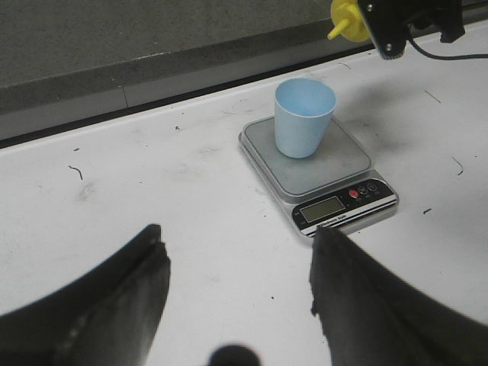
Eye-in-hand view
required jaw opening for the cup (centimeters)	7
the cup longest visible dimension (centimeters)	10
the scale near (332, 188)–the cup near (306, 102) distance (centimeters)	12
